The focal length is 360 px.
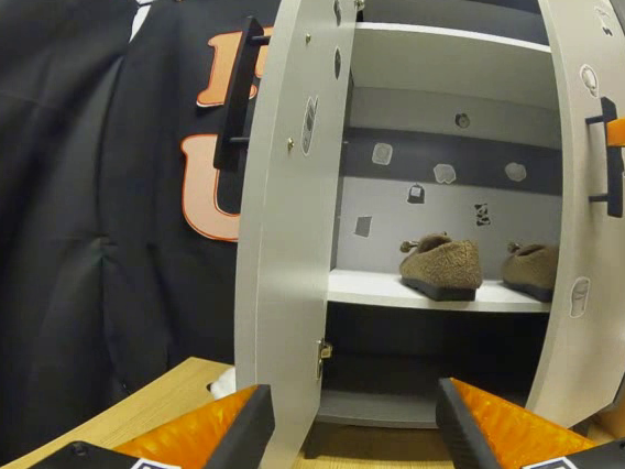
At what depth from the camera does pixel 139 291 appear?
97.6cm

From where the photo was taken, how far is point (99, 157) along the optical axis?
85.5cm

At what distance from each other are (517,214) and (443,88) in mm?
352

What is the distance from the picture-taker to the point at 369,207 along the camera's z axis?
0.735 meters

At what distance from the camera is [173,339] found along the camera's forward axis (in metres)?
1.065

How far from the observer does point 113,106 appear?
2.850 feet

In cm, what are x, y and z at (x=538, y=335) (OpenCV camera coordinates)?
(52.5, 27.7, 67.4)

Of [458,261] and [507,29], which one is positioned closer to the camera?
[458,261]

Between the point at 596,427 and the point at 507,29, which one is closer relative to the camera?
the point at 596,427

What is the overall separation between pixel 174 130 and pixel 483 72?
85.7 centimetres

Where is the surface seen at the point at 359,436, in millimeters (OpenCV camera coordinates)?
(76, 437, 564)

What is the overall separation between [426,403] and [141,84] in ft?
3.936

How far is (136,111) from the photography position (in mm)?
916

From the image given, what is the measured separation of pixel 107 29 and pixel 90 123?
0.367 metres

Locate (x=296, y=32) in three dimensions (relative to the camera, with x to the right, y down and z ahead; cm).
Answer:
(-1.6, -16.3, 21.3)

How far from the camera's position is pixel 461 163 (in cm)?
68.7

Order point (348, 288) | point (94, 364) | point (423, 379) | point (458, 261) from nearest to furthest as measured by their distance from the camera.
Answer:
1. point (458, 261)
2. point (348, 288)
3. point (423, 379)
4. point (94, 364)

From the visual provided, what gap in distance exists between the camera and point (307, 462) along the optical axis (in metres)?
0.473

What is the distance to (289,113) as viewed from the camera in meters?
0.232

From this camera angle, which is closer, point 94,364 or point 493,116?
point 493,116

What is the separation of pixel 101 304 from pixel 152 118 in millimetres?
640

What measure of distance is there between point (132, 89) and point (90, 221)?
465 mm

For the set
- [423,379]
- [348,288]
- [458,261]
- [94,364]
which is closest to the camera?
[458,261]
